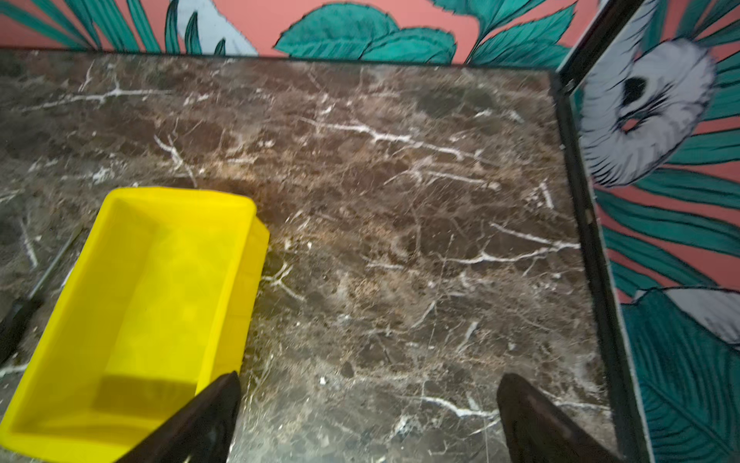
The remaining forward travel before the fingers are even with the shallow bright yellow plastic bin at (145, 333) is one hundred seventy-seven millimetres.
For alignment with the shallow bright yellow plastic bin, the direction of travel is left.
